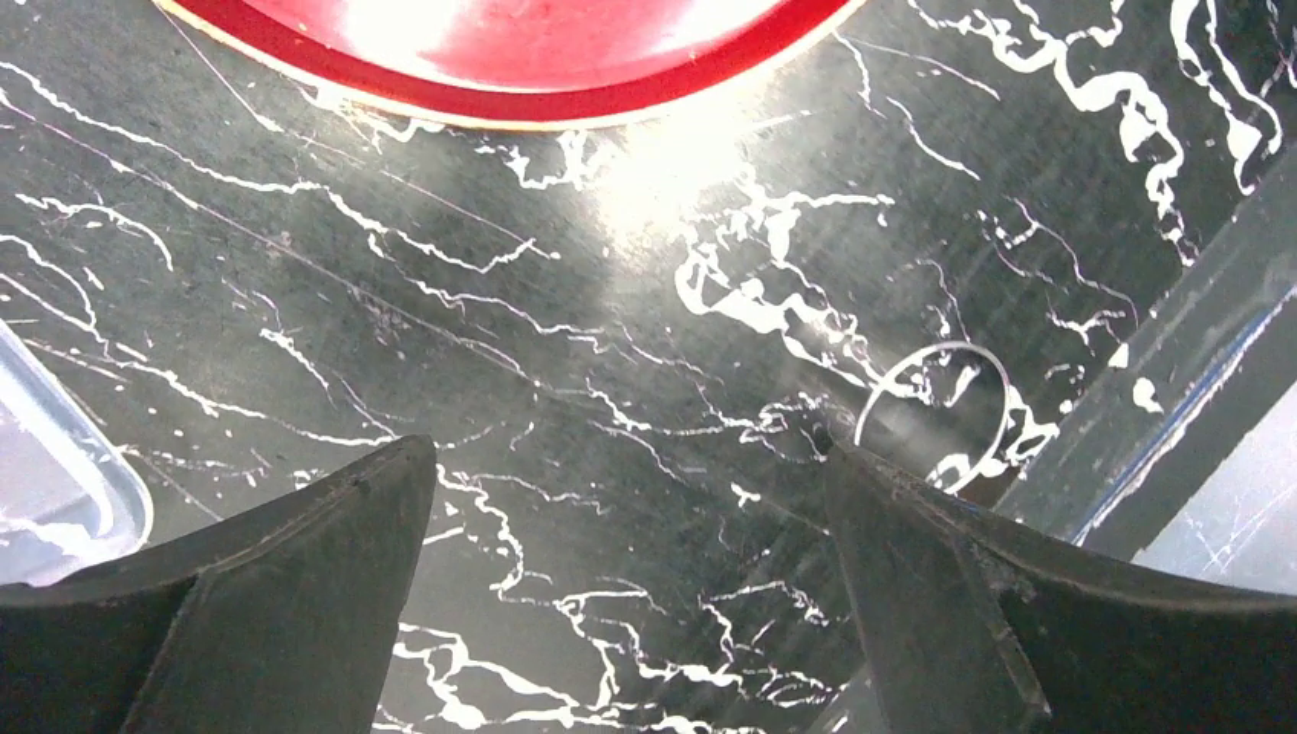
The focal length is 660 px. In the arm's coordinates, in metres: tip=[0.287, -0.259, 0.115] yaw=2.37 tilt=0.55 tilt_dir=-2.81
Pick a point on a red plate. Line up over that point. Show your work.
Red plate: at (516, 64)
Spot straight below the gripper: (554, 320)
Offset right in the image ≈ -0.009 m
Offset up in the image ≈ 0.084 m
Image right, in the arm's axes = (cos(yaw), sin(yaw)) = (cos(2.37), sin(2.37)) = (-0.717, 0.697)
Image up, in the arm's axes = (-sin(yaw), cos(yaw)) = (-0.697, -0.717)
Move = offset right × image right + offset up × image up = -0.009 × (-0.717, 0.697) + 0.084 × (-0.697, -0.717) = (-0.052, -0.067) m
Target = tip + move = (0.287, -0.259) + (-0.052, -0.067) = (0.235, -0.326) m
Length of the move = √((-0.052)² + (-0.067)²) = 0.085 m
Lined up to begin with (within 0.02 m)? 0.085 ≥ 0.02, so no
